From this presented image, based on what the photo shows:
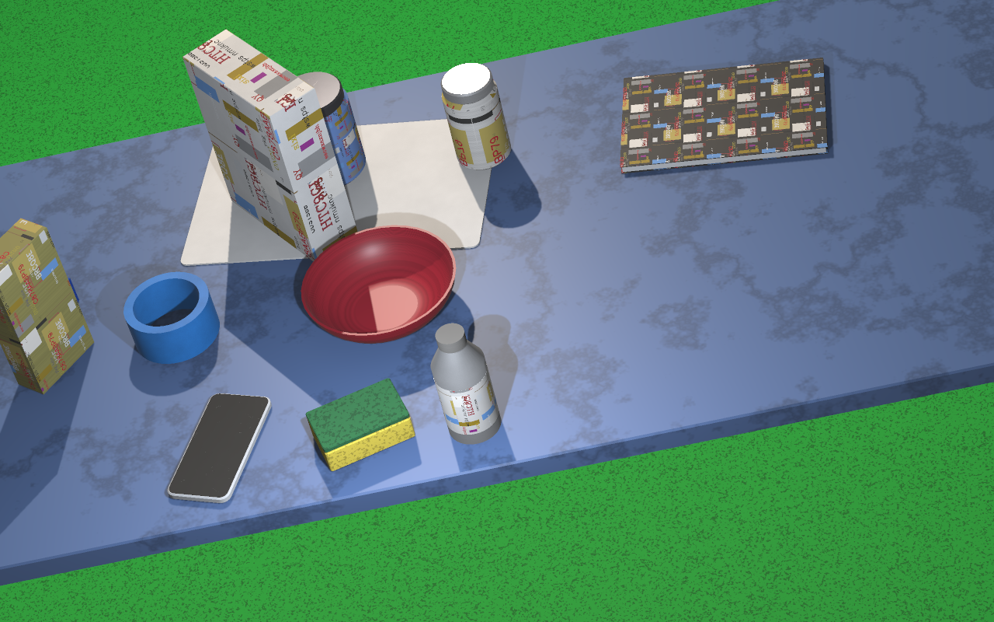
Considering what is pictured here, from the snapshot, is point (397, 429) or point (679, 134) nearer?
point (397, 429)

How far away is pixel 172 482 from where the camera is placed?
2.630 metres

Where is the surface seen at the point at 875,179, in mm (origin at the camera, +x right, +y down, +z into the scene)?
(420, -146, 2779)

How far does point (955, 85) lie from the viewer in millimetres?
2867

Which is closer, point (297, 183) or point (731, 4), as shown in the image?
point (297, 183)

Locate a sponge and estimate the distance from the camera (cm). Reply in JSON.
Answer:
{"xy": [360, 424], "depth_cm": 260.2}

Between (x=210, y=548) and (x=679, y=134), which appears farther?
(x=210, y=548)

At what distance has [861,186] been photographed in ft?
9.102

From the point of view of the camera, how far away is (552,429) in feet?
8.517

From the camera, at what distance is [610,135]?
291.6 cm

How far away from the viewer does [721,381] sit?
2601 mm

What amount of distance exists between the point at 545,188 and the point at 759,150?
0.813ft

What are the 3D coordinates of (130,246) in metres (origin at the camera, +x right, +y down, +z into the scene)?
(-0.429, -0.075, 2.932)

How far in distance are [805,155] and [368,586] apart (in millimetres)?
1179

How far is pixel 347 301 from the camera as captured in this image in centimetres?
278.6

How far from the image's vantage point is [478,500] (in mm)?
3783

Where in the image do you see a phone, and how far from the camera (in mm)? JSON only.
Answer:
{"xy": [219, 448], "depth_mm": 2654}

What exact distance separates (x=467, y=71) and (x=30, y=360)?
1.936ft

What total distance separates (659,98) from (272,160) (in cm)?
47.6
